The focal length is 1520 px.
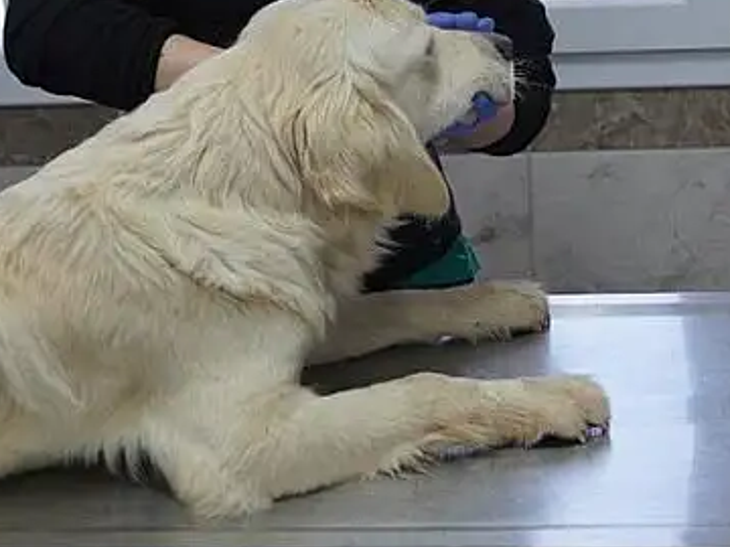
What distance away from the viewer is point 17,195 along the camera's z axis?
59.9 inches

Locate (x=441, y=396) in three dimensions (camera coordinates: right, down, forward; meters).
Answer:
(0.08, 0.12, 1.51)

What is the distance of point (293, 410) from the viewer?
4.79 feet

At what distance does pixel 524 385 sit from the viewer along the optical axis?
1.55 m

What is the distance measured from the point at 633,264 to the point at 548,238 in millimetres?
167

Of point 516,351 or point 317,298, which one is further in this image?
point 516,351

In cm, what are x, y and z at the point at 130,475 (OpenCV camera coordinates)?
(-22, 19, 150)

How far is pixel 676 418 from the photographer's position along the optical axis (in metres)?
1.58

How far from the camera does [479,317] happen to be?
5.97 ft

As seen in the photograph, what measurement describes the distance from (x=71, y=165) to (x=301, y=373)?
0.32 meters

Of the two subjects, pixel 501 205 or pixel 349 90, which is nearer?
pixel 349 90

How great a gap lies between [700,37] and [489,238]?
54cm

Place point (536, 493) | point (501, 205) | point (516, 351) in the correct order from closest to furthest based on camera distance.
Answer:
point (536, 493)
point (516, 351)
point (501, 205)

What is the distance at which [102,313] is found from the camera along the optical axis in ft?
4.69

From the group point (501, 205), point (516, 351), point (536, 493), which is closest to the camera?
point (536, 493)

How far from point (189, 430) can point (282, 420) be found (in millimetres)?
87

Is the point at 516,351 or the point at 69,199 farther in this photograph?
the point at 516,351

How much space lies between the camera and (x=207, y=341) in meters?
1.45

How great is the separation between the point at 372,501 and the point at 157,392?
229 mm

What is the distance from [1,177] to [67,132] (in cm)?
15

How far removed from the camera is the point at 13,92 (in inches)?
111

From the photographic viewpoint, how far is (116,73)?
172 cm

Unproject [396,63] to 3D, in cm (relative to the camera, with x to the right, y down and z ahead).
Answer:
(3, -21, 151)
